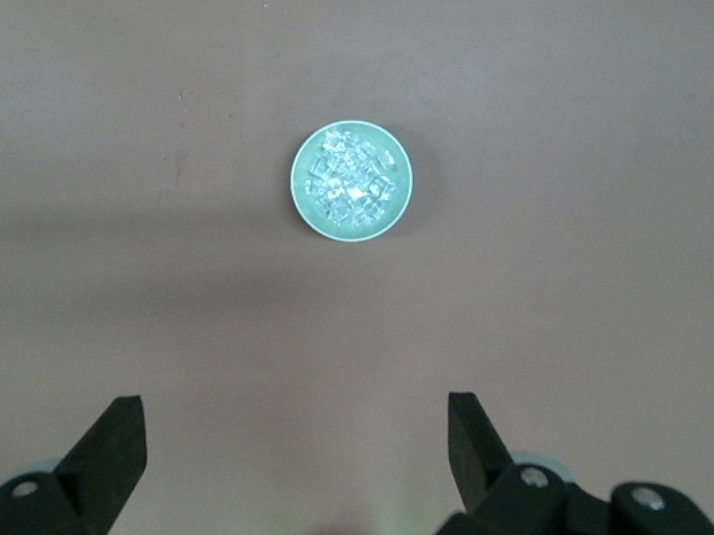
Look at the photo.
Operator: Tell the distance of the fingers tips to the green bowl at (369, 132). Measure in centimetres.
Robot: 45.0
